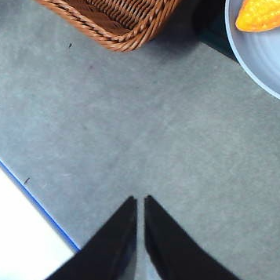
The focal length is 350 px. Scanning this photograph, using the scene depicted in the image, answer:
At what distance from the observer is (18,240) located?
36.5 cm

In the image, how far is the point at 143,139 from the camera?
13.36 inches

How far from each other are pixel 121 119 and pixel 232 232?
0.148 meters

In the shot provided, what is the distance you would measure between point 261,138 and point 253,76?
53mm

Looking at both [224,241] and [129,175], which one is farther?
[129,175]

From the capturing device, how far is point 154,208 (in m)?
0.109

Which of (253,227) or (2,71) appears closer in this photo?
(253,227)

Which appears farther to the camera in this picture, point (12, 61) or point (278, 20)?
point (12, 61)

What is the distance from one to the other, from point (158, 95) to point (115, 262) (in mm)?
274

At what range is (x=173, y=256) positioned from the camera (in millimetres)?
81

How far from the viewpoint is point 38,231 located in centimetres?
35.9

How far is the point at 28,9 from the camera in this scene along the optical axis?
44.0 centimetres

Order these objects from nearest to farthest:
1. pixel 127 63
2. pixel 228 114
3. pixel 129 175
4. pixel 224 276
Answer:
pixel 224 276 < pixel 228 114 < pixel 129 175 < pixel 127 63

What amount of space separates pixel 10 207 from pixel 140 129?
163mm

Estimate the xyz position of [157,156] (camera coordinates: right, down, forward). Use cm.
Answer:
(1.6, 1.5, 33.0)

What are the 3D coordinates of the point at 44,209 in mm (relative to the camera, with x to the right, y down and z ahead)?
(-98, 71, 366)

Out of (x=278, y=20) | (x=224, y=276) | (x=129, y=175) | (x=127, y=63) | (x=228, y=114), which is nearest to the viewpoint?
(x=224, y=276)

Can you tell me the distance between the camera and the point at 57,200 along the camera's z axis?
0.361m

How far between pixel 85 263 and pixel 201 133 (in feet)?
0.821

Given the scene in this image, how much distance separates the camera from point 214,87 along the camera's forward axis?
0.323 metres

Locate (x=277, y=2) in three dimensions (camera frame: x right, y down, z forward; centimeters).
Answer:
(10.7, -10.7, 27.2)

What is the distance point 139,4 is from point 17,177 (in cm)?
22.9

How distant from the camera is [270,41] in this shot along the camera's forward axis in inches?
11.86
